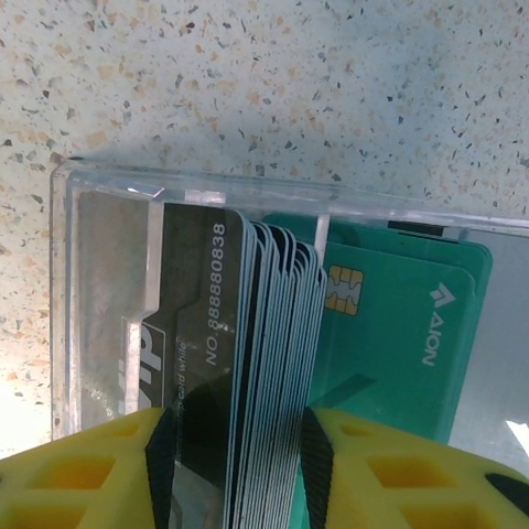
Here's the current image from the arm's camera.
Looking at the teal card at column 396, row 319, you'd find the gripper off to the left in this shot.
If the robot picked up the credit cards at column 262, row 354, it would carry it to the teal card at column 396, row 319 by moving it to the right in the frame.
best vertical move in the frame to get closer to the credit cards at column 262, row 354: up
